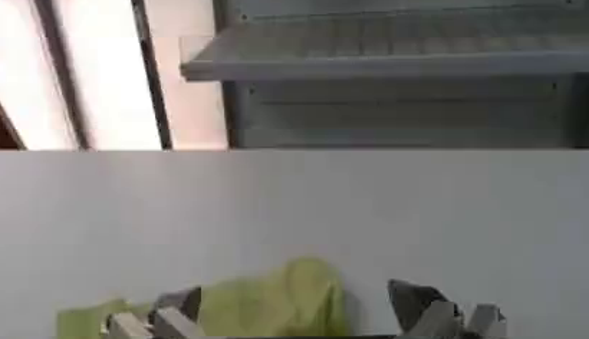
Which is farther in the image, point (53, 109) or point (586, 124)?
point (53, 109)

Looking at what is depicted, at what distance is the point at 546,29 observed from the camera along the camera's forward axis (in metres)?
1.00

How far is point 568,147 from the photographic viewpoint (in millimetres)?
1271

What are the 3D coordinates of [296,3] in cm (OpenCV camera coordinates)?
(0.5, -42.4, 124.7)

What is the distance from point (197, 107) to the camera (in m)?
1.56

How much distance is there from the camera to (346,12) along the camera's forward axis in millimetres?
1241

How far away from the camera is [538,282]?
0.839 ft

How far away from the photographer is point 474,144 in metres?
1.31

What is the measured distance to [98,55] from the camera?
166.3 cm

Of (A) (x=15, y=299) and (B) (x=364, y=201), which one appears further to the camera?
(B) (x=364, y=201)

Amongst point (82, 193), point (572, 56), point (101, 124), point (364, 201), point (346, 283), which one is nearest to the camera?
point (346, 283)

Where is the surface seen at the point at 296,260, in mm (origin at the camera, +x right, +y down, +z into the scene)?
(1, 55, 285)

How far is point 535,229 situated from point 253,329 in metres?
0.19

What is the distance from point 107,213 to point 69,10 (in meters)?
1.51

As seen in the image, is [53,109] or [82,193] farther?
[53,109]

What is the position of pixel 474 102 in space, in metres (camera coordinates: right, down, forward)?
(0.470, -0.173, 1.258)

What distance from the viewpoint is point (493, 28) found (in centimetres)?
102.9

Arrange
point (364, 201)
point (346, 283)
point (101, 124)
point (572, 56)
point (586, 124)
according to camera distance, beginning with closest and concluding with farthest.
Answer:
1. point (346, 283)
2. point (364, 201)
3. point (572, 56)
4. point (586, 124)
5. point (101, 124)

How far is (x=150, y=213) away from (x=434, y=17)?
981 millimetres

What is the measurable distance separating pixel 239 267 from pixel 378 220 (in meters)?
0.10

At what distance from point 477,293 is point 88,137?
1.83m

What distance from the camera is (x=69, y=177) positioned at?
41.2 cm

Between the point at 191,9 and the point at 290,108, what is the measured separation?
475 millimetres
